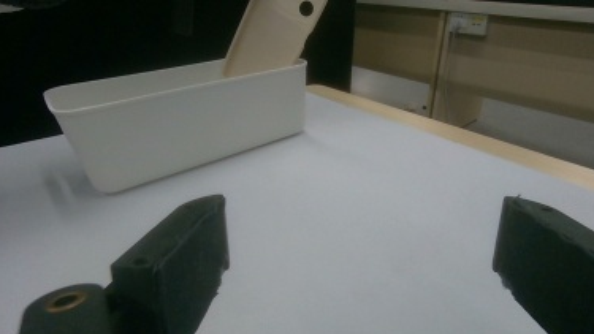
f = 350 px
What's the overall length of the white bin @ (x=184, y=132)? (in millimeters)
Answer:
~253 millimeters
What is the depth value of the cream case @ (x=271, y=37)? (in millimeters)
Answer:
~429 millimeters
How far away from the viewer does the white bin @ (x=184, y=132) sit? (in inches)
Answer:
~14.4 inches
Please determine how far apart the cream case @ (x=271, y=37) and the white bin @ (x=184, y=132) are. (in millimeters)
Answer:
~165 millimeters
